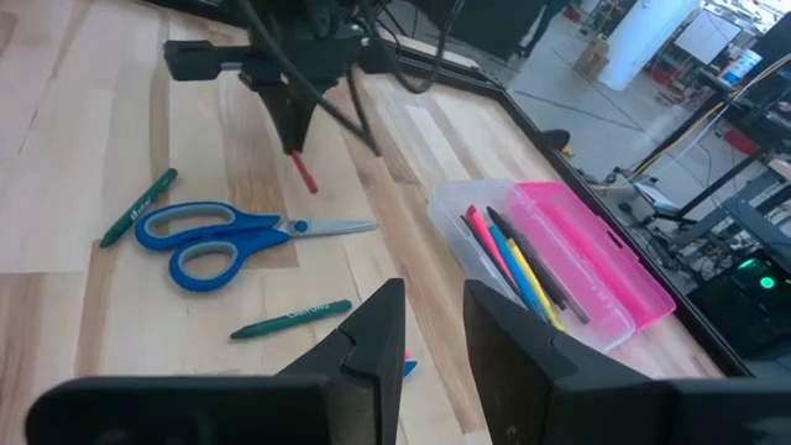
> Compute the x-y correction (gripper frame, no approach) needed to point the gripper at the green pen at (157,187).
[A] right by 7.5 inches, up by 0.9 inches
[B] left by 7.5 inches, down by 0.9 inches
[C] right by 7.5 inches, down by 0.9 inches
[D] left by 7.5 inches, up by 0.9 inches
B
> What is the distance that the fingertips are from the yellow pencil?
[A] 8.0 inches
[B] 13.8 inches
B
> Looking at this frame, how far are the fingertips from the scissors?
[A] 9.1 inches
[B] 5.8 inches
A
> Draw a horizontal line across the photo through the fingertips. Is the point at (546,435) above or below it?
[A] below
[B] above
A
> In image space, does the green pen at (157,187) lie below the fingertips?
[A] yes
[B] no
B
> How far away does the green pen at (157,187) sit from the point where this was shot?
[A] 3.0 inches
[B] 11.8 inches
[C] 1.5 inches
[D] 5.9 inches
B
